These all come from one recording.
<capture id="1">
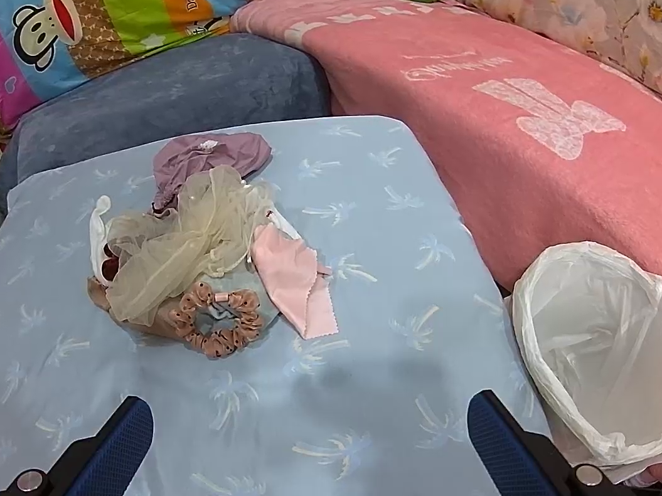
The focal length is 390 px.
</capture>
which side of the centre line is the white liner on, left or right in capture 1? Right
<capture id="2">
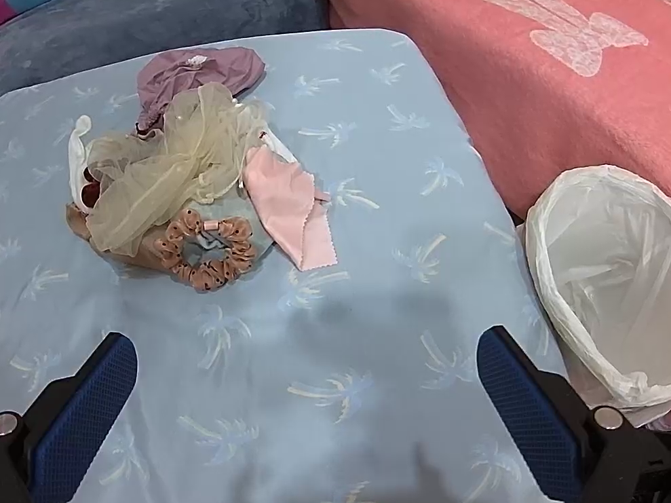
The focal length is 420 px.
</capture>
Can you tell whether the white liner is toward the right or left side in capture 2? Right
